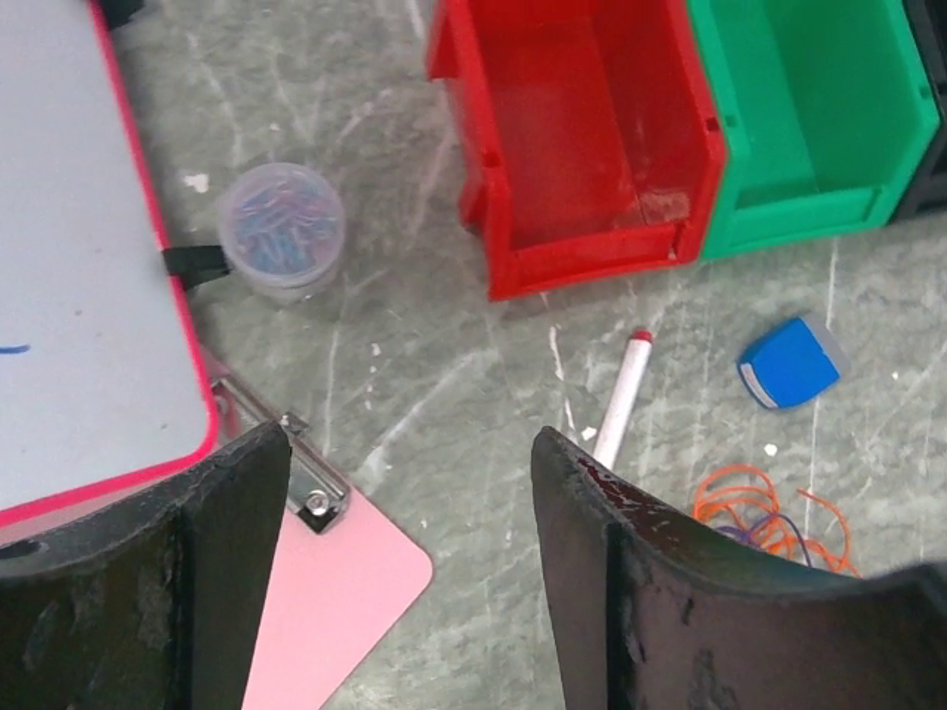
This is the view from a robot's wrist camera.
Looking at this image, which object is closer to the gripper's fingertips: the small blue block at pixel x=790, y=363 or the pink clipboard at pixel x=327, y=576?
(1) the pink clipboard
(2) the small blue block
Answer: 1
Toward the pink clipboard at pixel x=327, y=576: must the red plastic bin at pixel x=570, y=133 shift left or right in the frame?
(1) left
(2) right
Answer: 1
For lining up with the red cap at pixel x=641, y=336, which lateral direction is correct for the gripper?
(1) left
(2) right
Answer: 2
